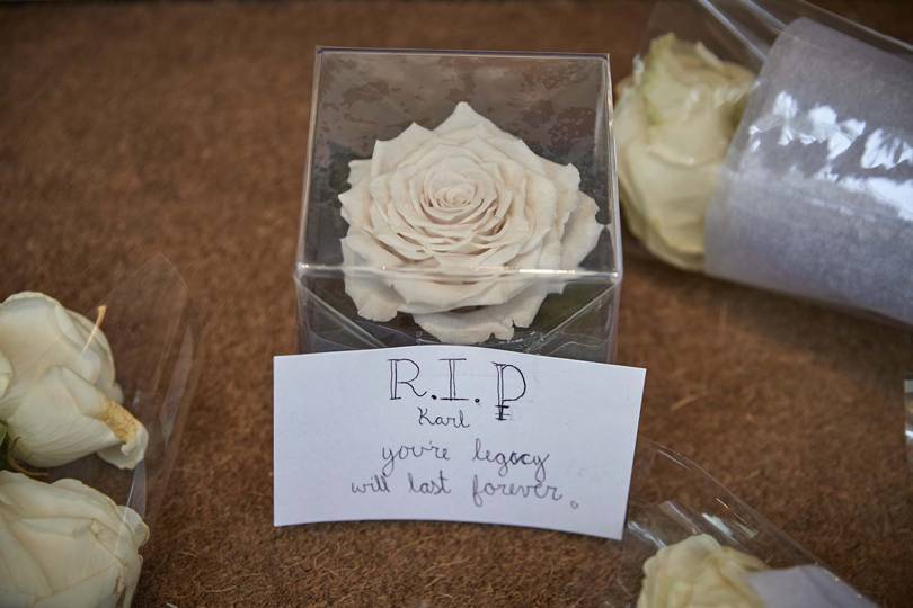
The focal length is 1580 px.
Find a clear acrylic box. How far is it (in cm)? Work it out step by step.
Pixel: (427, 100)
Edges: (306, 181), (617, 222)
Apparent size = √((617 - 306)² + (222 - 181)²) = 314 px
Actual size ≈ 9.1 cm
Depth = focal length × actual size / apparent size = 1580 × 9.1 / 314 = 45.8 cm
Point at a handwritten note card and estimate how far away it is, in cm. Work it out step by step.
Pixel: (453, 437)
Edges: (274, 434), (632, 444)
Apparent size = √((632 - 274)² + (444 - 434)²) = 358 px
Actual size ≈ 10.4 cm
Depth = focal length × actual size / apparent size = 1580 × 10.4 / 358 = 45.9 cm
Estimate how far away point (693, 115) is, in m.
0.52
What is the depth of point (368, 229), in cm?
43.8
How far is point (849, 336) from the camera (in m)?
0.54
